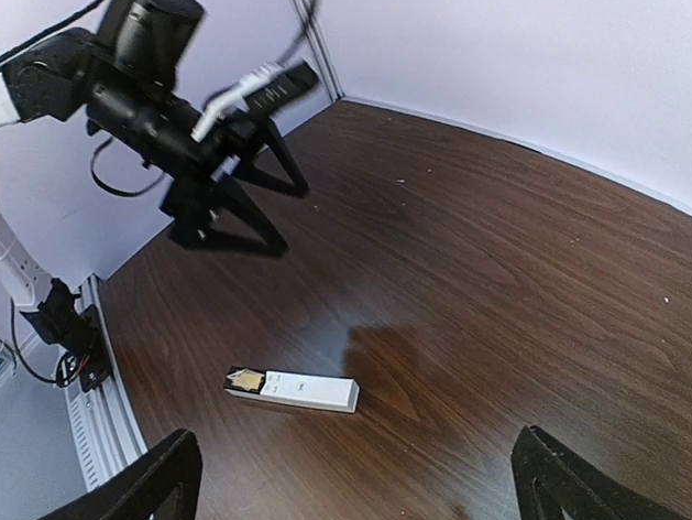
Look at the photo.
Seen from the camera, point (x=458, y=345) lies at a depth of 36.9 centimeters.
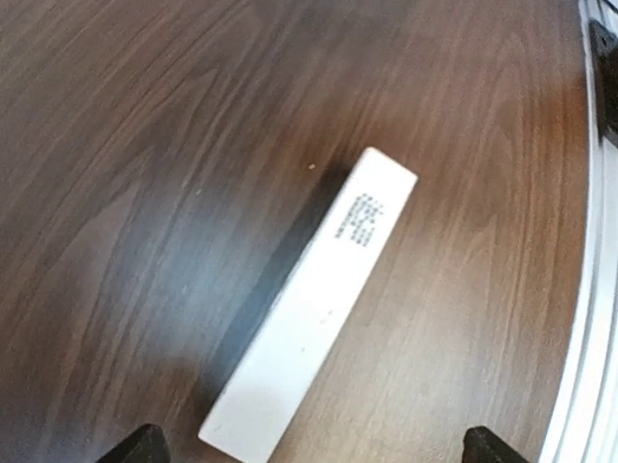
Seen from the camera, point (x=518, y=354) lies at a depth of 20.1 centimeters.
